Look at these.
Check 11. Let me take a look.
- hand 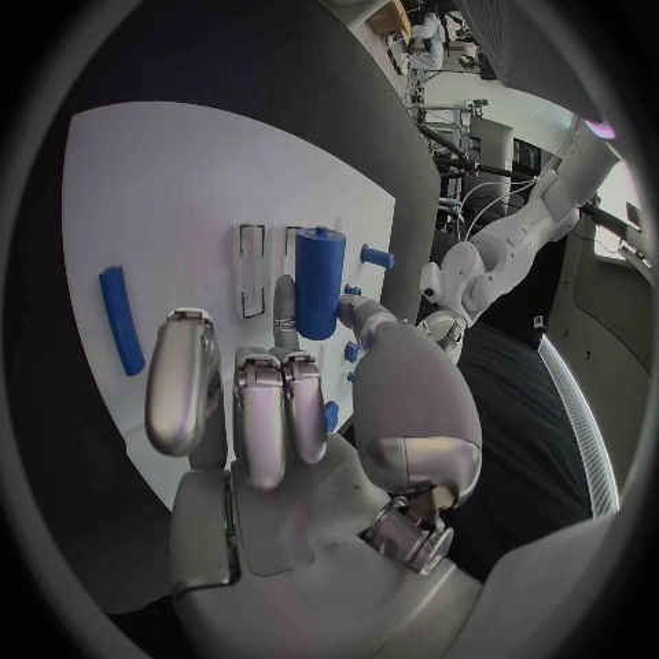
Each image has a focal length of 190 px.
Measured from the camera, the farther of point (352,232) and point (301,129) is point (352,232).
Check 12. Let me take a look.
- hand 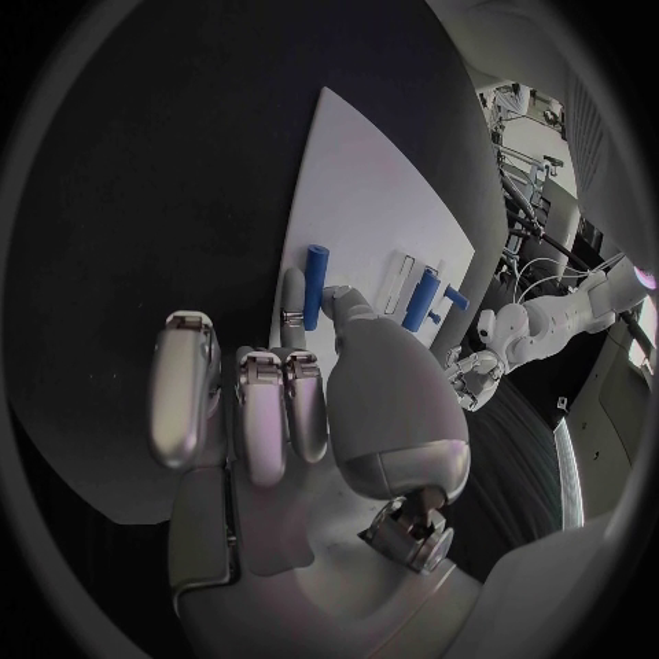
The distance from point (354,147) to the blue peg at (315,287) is 8.3 centimetres.
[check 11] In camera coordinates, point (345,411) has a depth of 36.0 centimetres.
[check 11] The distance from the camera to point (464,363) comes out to 141.1 centimetres.
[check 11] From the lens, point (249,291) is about 12.8 centimetres away.
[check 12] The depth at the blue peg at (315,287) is 12.2 centimetres.
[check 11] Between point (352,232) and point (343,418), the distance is 28.9 centimetres.
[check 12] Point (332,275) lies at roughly 14.4 centimetres from the camera.
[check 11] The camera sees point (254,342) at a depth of 15.6 centimetres.
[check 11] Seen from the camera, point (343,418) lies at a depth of 36.7 centimetres.
